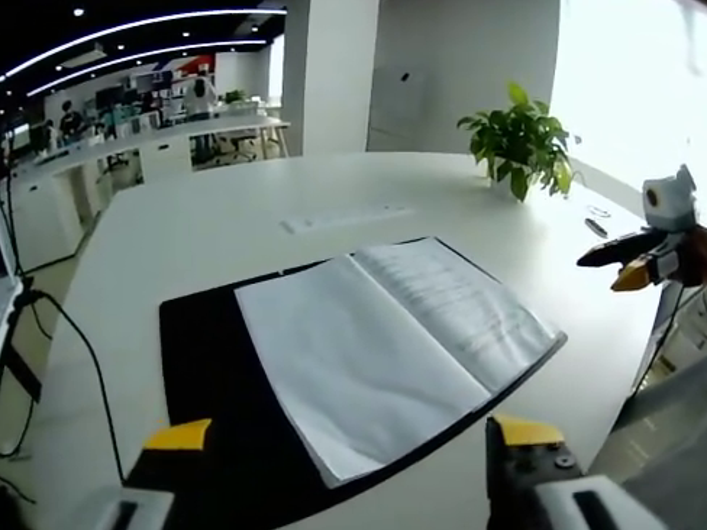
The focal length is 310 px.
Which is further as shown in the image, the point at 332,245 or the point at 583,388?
the point at 332,245

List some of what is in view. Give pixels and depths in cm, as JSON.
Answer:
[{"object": "potted plant", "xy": [522, 148], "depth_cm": 75.5}, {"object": "folder", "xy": [210, 369], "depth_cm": 28.4}]

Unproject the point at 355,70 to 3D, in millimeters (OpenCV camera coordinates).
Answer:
(24, -1933, 2585)

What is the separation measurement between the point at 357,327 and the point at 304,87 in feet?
9.001

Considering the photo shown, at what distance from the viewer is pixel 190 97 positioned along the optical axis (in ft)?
11.573

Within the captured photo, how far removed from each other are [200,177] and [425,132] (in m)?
2.774

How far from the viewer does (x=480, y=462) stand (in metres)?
0.215

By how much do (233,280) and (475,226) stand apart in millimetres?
521

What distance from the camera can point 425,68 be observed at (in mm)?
2745

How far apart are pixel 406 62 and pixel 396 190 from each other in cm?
302.0

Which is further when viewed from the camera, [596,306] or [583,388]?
[596,306]

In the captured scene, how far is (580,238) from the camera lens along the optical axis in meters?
0.698

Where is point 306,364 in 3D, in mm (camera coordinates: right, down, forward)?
(-49, 103, 304)

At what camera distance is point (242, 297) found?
38.8 cm

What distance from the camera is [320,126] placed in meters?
2.758

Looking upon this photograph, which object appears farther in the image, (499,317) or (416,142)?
(416,142)

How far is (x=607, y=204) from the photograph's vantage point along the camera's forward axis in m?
1.202

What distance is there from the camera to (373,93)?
3.414 metres
